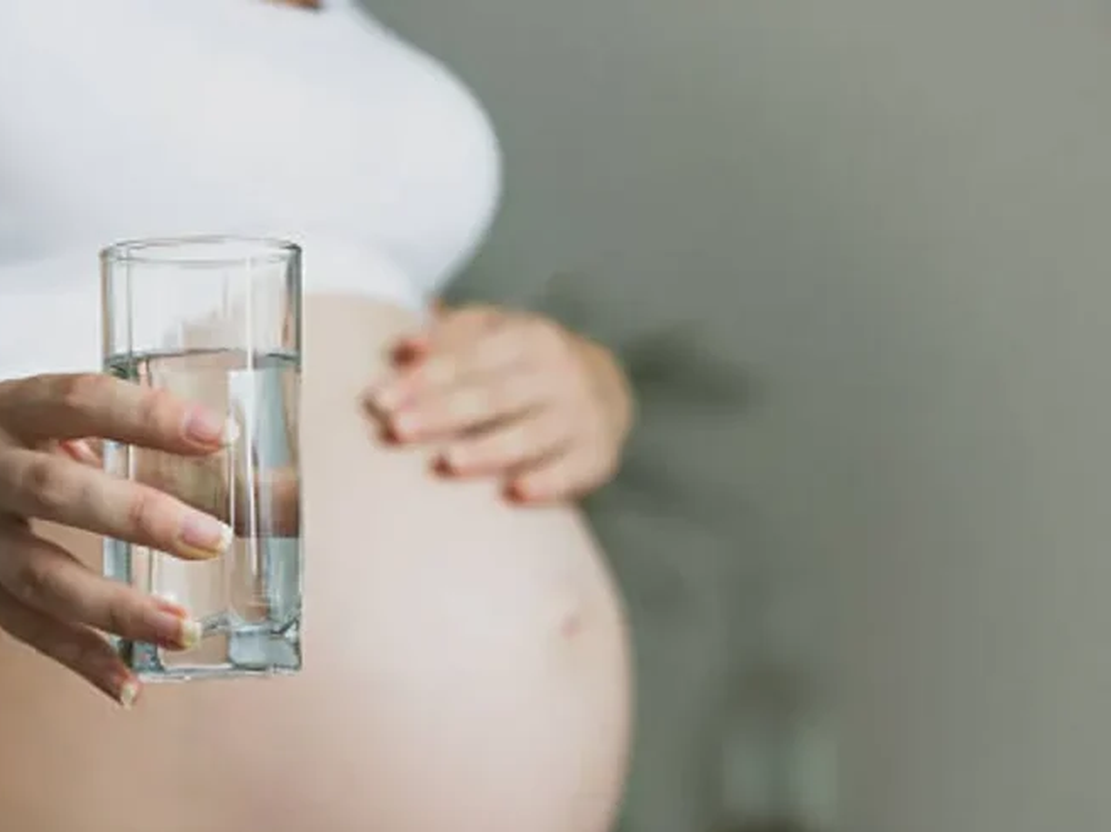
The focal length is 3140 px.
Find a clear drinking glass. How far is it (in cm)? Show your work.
Location: (244, 484)
Opposite edges: (198, 237), (234, 673)
Size in pixels = √((234 − 198)² + (673 − 237)²) = 437 px
Physical size ≈ 13.8 cm
Distance = focal length × physical size ÷ size in pixels = 3140 × 13.8 ÷ 437 = 99.2 cm
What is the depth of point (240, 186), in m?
1.260
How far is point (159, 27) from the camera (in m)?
1.253
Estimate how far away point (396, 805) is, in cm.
124.0
